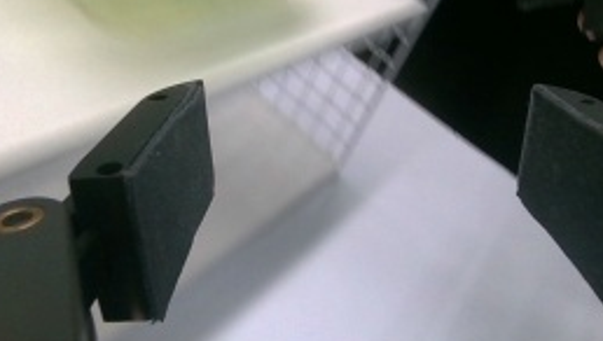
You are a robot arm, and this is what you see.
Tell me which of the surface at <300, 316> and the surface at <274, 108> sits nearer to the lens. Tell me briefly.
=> Looks like the surface at <300, 316>.
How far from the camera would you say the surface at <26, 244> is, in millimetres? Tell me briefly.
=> Somewhere near 69 millimeters.
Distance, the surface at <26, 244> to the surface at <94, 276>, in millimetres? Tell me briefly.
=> approx 13 millimeters
